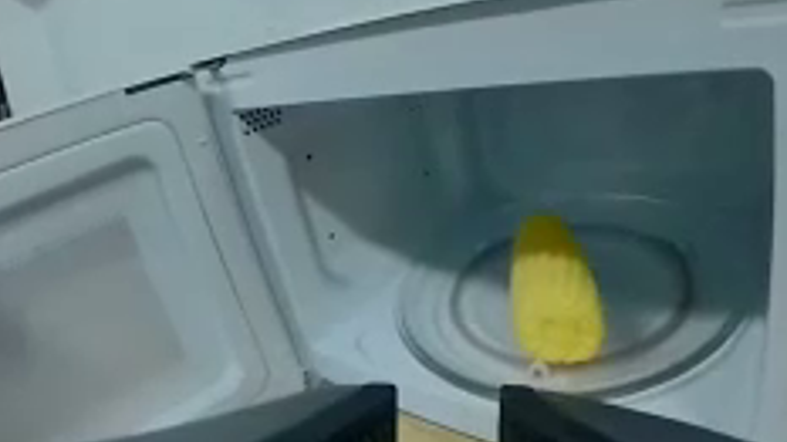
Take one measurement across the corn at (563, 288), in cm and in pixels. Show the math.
Physical span ≈ 4.8 cm
Endpoints: (511, 295), (595, 285)
Span in the image = √((595 − 511)² + (295 − 285)²) = 85 px
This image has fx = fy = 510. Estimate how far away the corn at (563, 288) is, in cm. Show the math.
Distance = focal length × physical span / span in the image = 510 × 4.8 / 85 = 28.8 cm
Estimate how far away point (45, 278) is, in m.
0.231
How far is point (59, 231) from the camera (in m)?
0.235
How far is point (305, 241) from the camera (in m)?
0.357
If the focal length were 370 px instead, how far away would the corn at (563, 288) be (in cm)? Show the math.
Distance = focal length × physical span / span in the image = 370 × 4.8 / 85 = 20.9 cm
